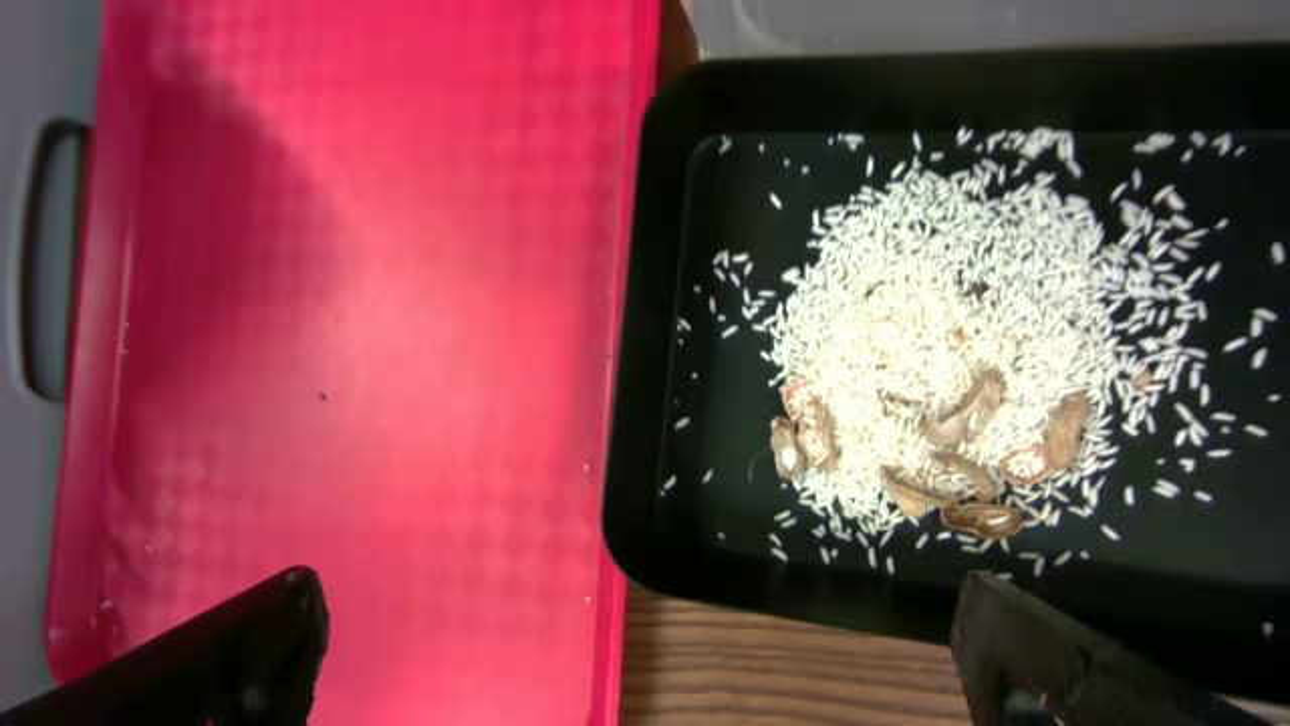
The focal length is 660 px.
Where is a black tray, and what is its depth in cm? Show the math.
Location: (1180, 587)
Opposite edges: (946, 57), (946, 638)
Size in pixels = 638 − 57 = 581 px
Actual size ≈ 18.9 cm
Depth = focal length × actual size / size in pixels = 660 × 18.9 / 581 = 21.5 cm
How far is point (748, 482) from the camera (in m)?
0.254
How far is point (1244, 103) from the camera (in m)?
0.210
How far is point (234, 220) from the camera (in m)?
0.326
